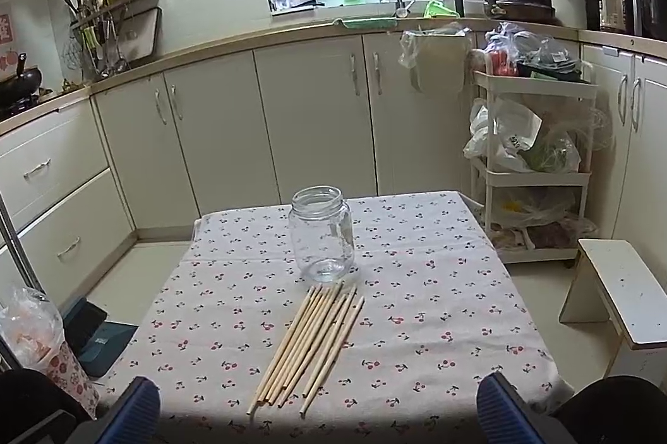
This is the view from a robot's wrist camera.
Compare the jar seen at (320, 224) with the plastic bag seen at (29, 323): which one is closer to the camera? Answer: jar
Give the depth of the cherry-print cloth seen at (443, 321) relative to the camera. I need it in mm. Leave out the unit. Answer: 440
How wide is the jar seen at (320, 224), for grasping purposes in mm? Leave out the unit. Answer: 83
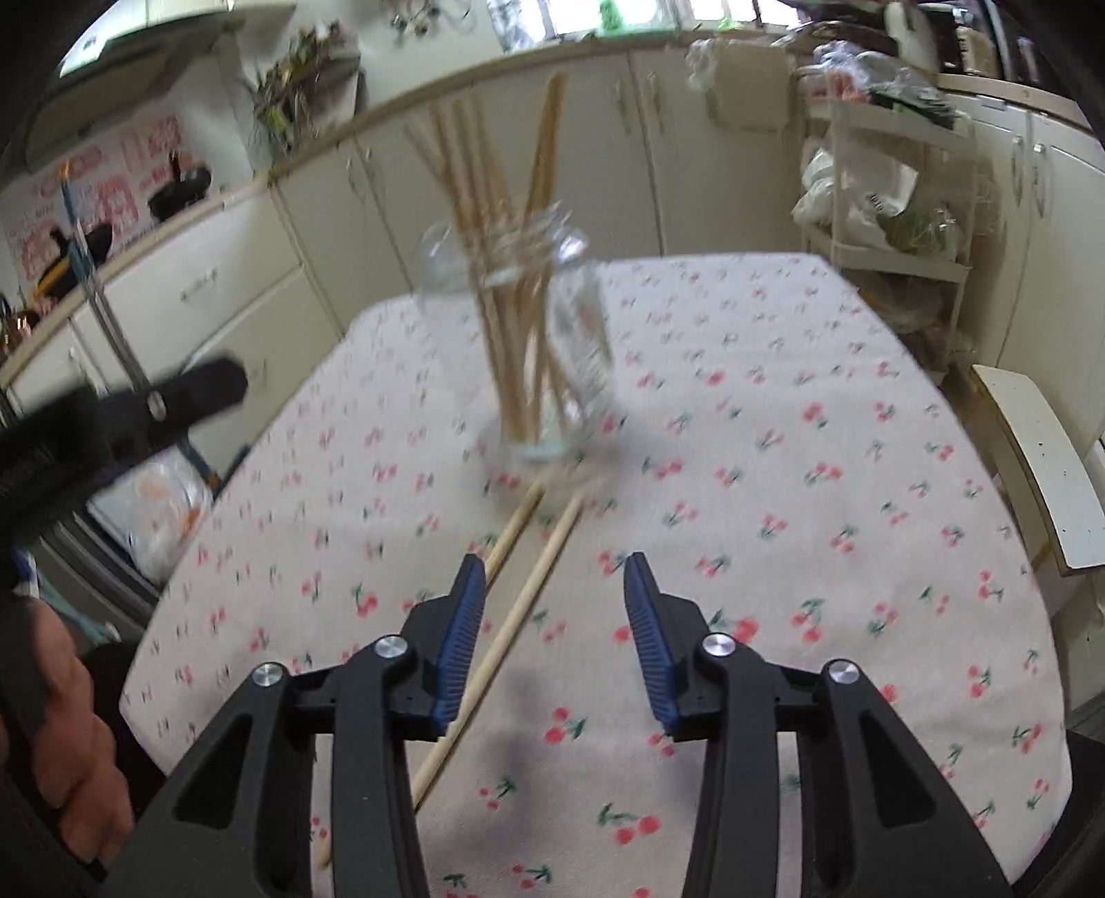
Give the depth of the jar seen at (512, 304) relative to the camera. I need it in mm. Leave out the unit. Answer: 159
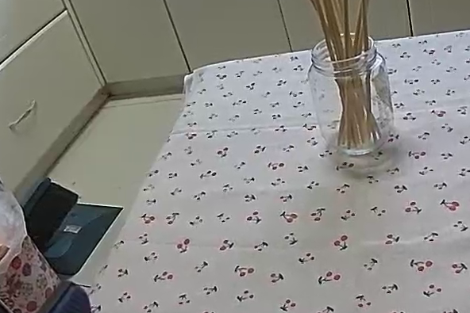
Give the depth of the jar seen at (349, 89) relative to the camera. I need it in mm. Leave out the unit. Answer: 489
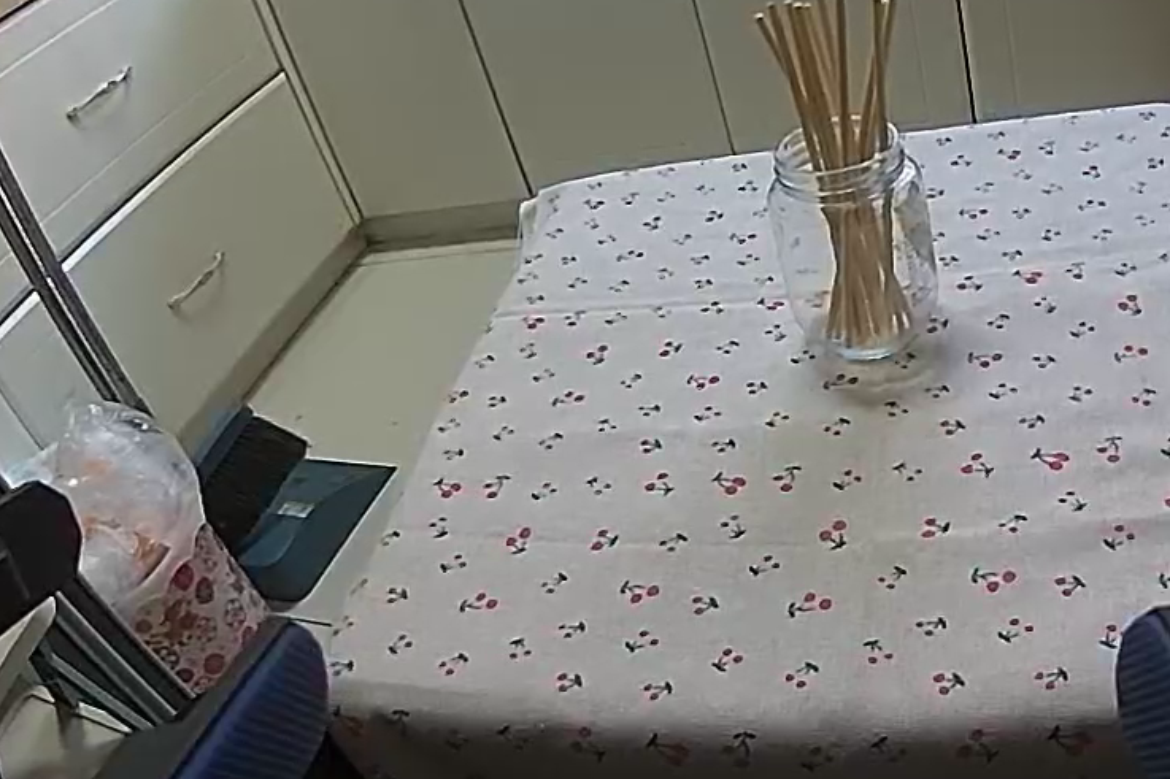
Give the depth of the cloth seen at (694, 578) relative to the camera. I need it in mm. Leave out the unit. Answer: 438
